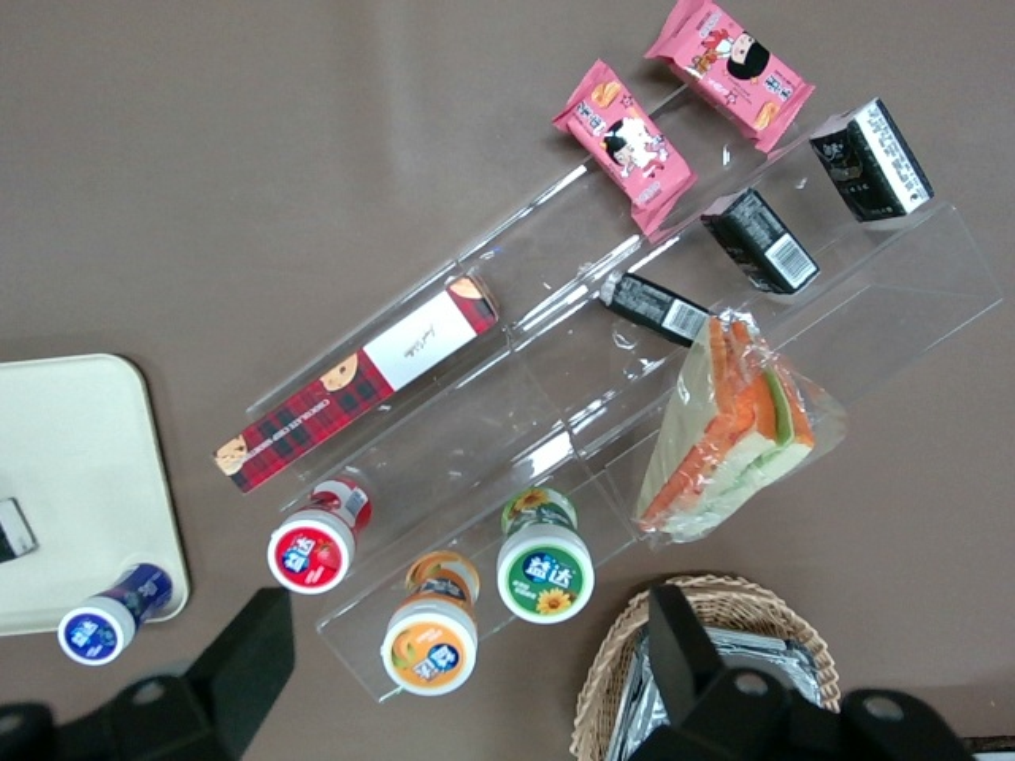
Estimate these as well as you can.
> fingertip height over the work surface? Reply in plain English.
The drop is 40.5 centimetres.
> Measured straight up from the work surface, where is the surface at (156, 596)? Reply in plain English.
It's 2.0 centimetres up.
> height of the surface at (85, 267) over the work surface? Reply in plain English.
It's 0.0 centimetres up.
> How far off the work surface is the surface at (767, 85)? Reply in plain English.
It's 6.4 centimetres up.
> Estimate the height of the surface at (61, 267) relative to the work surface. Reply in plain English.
It's 0.0 centimetres up.
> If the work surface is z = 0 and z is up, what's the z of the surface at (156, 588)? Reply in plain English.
It's 1.8 centimetres up.
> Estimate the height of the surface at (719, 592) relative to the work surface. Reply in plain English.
Its height is 4.9 centimetres.
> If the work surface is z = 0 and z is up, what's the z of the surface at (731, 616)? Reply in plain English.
Its height is 3.9 centimetres.
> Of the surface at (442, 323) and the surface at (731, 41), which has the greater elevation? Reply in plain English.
The surface at (442, 323) is higher.
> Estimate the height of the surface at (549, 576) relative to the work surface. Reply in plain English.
It's 22.9 centimetres up.
